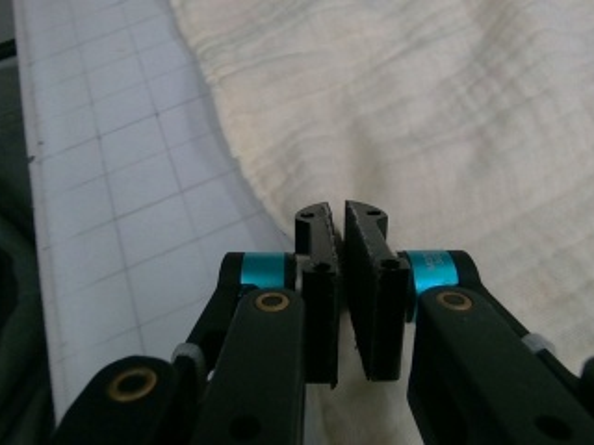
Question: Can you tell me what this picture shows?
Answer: A black gripper with shiny blue bands is held over a cream-coloured cloth lying on a white surface.

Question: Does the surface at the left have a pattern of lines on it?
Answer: Yes, the white surface is marked with a grid of lines.

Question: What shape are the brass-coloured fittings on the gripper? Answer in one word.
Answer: Round

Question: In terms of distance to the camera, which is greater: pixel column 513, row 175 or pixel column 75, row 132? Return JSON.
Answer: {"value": "pixel column 75, row 132"}

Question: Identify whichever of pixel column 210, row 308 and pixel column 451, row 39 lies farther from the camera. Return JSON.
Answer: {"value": "pixel column 451, row 39"}

